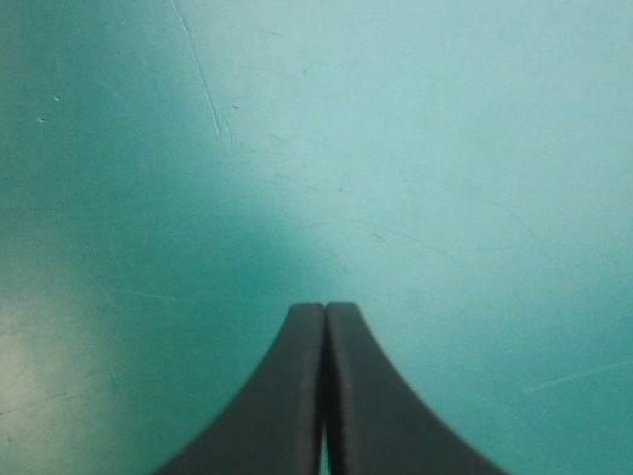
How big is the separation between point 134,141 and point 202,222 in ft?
0.175

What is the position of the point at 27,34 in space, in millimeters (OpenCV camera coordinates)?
(-144, -101, 296)

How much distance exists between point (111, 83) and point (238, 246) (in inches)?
4.10

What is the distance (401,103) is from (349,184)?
5.0 cm

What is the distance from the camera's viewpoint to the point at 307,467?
0.072 meters

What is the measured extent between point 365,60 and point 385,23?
0.072 ft

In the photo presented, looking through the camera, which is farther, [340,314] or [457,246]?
[457,246]

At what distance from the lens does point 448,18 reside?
1.013ft

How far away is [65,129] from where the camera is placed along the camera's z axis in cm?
29.8

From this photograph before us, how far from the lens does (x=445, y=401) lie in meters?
0.313

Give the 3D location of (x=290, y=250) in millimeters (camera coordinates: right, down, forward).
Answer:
(-13, 7, 307)

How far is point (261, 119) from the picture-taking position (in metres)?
0.304

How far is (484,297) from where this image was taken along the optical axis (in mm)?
314

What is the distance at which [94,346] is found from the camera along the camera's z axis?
301 mm

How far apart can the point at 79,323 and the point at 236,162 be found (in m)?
0.109

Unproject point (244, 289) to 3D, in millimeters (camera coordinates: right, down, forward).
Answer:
(-36, 26, 306)

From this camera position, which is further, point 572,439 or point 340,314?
point 572,439

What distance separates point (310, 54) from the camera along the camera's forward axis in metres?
0.304

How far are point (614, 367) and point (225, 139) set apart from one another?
232 millimetres

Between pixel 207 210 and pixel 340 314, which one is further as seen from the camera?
pixel 207 210

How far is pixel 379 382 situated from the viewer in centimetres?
8.8
